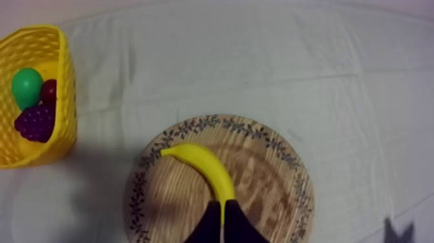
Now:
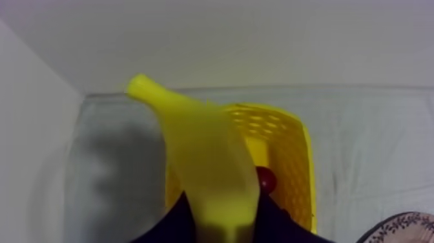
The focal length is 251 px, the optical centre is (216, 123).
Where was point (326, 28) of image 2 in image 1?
out of view
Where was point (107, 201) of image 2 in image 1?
out of view
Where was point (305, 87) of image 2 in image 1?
[102, 18]
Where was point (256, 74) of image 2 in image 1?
[56, 15]
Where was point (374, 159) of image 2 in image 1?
[165, 69]
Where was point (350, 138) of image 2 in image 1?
[139, 54]
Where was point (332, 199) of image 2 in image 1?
[118, 110]
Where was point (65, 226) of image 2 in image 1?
out of view
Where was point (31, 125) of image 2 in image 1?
out of view
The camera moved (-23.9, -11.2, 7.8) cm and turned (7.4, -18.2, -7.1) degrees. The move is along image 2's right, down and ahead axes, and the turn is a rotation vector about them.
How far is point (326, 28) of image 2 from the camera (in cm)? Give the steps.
Match in image 1: out of view, so can't triangulate
Estimated depth ≈ 33.5 cm
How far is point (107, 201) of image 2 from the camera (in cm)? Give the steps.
Match in image 1: out of view, so can't triangulate
Estimated depth ≈ 44.0 cm
